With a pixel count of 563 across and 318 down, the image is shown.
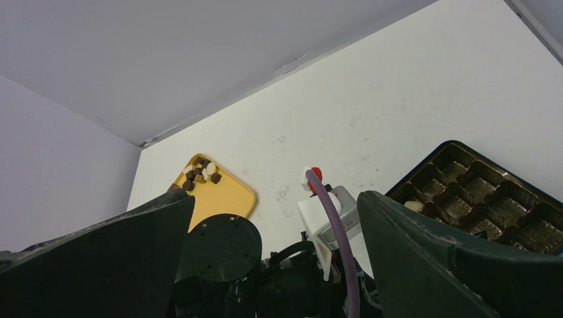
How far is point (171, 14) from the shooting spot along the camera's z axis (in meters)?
0.68

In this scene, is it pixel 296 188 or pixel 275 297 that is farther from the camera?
pixel 296 188

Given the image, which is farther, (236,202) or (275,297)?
(236,202)

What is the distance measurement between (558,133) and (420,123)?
0.18 m

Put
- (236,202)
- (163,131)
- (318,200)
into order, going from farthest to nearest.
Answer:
(163,131)
(236,202)
(318,200)

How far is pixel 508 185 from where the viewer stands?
1.232ft

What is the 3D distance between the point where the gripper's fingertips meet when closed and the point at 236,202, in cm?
54.6

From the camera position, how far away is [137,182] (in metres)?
0.98

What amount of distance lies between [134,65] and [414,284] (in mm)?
891

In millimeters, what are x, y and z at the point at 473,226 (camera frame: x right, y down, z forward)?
(264, 92, 389)

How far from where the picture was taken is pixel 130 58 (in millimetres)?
781

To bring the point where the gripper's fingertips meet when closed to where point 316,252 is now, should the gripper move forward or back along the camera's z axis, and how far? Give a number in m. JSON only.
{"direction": "forward", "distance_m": 0.097}

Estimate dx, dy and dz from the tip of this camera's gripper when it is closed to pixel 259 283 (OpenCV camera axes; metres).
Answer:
(-0.015, 0.092, 0.105)

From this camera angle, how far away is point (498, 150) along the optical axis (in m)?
0.44

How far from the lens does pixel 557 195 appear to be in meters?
0.38

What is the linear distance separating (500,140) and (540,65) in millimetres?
147

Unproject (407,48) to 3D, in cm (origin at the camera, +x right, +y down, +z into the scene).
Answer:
(27.8, -24.1, 62.3)

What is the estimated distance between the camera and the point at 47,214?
0.78 metres

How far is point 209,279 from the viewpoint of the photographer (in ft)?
0.64

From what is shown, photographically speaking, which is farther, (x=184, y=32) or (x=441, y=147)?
(x=184, y=32)

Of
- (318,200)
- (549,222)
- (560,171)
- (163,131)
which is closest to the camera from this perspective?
(318,200)

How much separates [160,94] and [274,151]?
45.2 cm

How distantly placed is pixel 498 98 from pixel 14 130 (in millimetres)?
1127

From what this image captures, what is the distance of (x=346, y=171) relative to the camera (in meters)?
0.56

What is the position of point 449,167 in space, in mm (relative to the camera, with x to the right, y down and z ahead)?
(271, 15, 458)

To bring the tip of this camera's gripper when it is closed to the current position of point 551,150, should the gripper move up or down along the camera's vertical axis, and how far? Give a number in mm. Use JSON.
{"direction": "up", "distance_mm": 29}

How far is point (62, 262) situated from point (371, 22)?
2.603 feet
